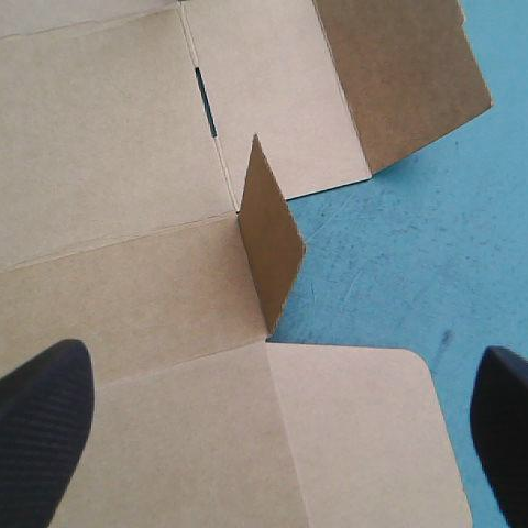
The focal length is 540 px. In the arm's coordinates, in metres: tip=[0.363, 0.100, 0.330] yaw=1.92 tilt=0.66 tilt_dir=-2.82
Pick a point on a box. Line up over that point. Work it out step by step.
Box: pixel (72, 165)
Going straight down, the gripper lands at: (267, 397)
Offset right in the picture: about -0.146 m
Offset up in the picture: about 0.158 m
Picture right, in the arm's axes = (cos(yaw), sin(yaw)) = (cos(1.92), sin(1.92)) = (-0.342, 0.940)
Picture up, in the arm's axes = (-sin(yaw), cos(yaw)) = (-0.940, -0.342)
Move = offset right * picture right + offset up * picture up = -0.146 * (-0.342, 0.940) + 0.158 * (-0.940, -0.342) = (-0.099, -0.191) m
Goal = tip + move = (0.363, 0.100) + (-0.099, -0.191) = (0.264, -0.091) m
Length of the move = sqrt((-0.099)^2 + (-0.191)^2) = 0.215 m
Already lined up (within 0.02 m)? 0.215 >= 0.02, so no
